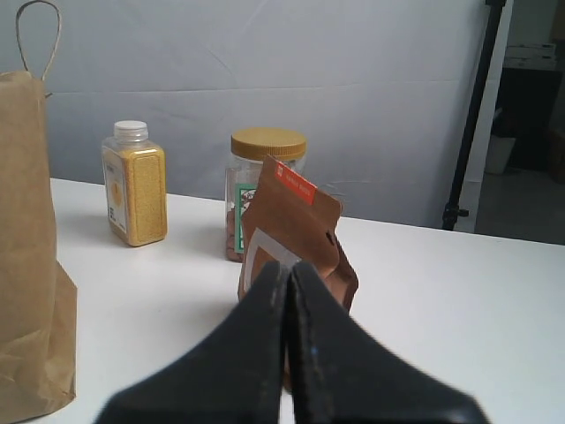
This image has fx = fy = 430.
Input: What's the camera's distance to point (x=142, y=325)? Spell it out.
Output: Forty-six centimetres.
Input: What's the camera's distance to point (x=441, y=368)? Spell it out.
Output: Forty-three centimetres.
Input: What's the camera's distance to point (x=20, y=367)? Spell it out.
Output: Thirty-two centimetres.
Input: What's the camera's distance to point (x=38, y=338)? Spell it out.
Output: Thirty-three centimetres.
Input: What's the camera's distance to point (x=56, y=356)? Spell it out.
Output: Thirty-six centimetres.
